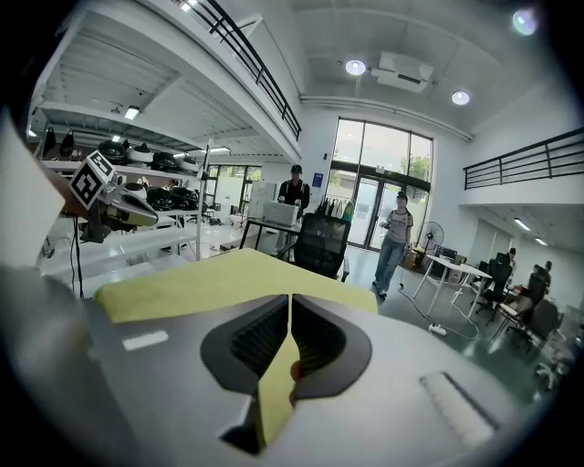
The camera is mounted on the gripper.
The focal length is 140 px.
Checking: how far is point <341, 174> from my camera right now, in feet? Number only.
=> 13.4
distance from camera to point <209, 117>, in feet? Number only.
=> 7.0
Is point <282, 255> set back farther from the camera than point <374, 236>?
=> no
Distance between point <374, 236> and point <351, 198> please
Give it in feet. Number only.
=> 4.7
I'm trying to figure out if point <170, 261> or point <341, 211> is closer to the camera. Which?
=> point <170, 261>
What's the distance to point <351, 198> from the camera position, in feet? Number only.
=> 13.3
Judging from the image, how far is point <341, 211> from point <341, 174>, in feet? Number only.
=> 3.9
